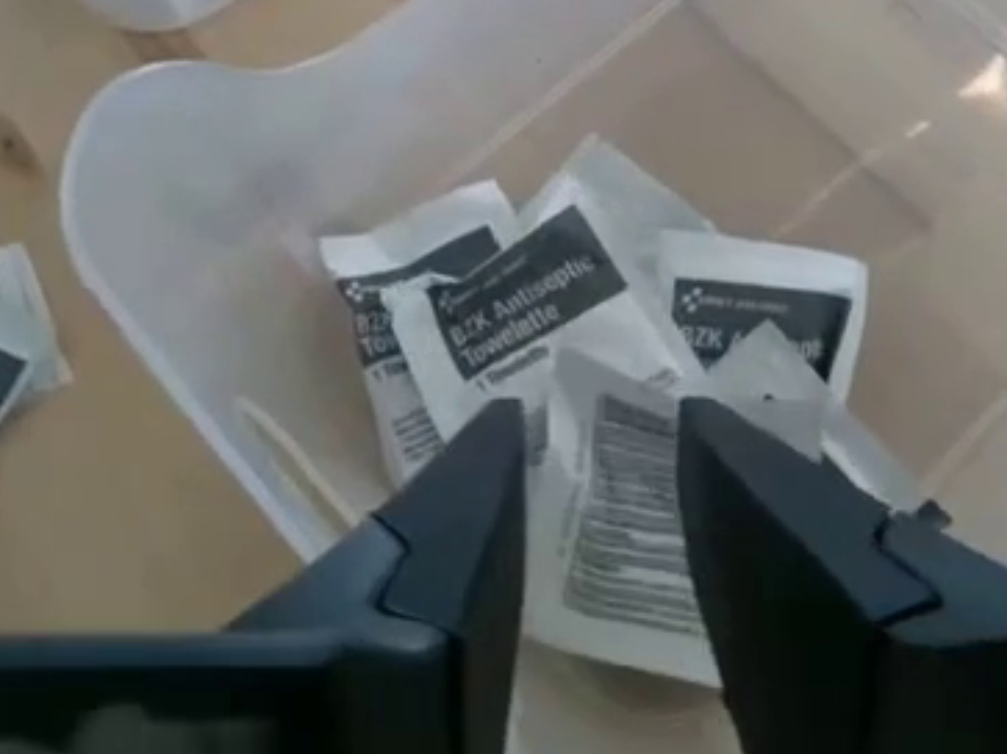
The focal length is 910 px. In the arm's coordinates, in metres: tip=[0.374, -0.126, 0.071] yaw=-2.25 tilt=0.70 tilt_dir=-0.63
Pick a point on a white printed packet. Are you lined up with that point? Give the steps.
White printed packet: at (611, 608)
Where the gripper would land if lowered straight down: (606, 505)
Gap right in the picture ≈ 0.000 m
Gap up in the picture ≈ -0.018 m
Picture right, in the arm's axes = (cos(yaw), sin(yaw)) = (cos(-2.25), sin(-2.25)) = (-0.628, -0.778)
Picture up, in the arm's axes = (-sin(yaw), cos(yaw)) = (0.778, -0.628)
Move = gap right * picture right + gap up * picture up = 0.000 * (-0.628, -0.778) + (-0.018) * (0.778, -0.628) = (-0.014, 0.011) m
Goal = tip + move = (0.374, -0.126) + (-0.014, 0.011) = (0.360, -0.115) m
Length of the move = sqrt((-0.014)^2 + 0.011^2) = 0.018 m
Lined up (within 0.02 m)? 0.018 < 0.02, so yes
